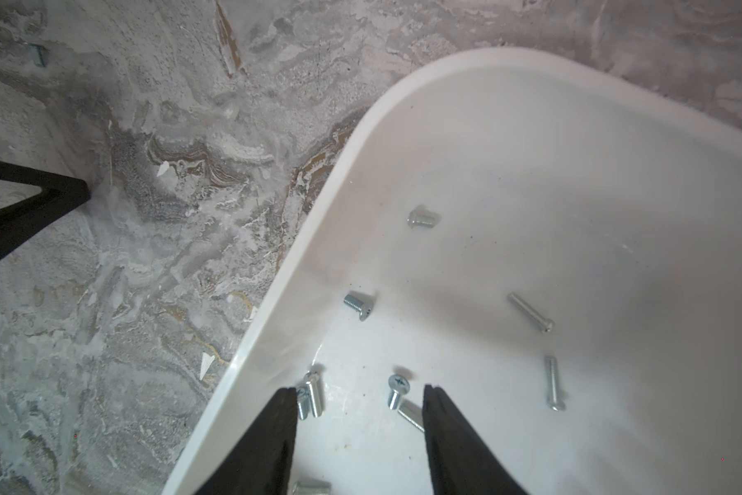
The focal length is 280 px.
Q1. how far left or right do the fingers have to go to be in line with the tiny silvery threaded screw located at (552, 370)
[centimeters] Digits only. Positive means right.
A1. 9.5

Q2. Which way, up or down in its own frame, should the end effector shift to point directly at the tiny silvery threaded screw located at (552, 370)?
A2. down

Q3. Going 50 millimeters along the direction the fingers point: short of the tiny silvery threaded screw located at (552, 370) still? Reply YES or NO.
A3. NO

